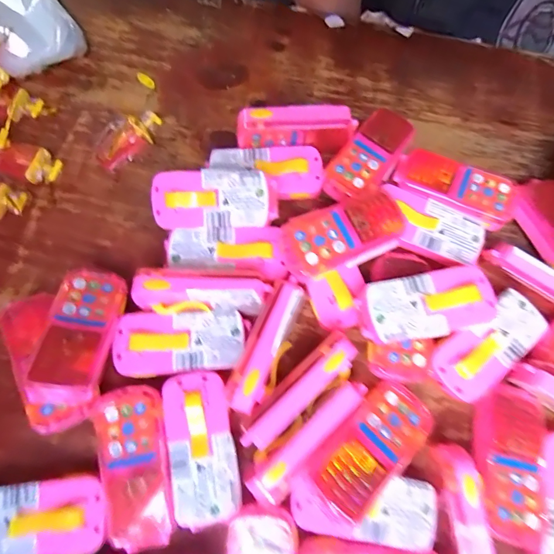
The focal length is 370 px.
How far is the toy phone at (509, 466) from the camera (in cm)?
26.2
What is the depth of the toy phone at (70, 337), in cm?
26.3
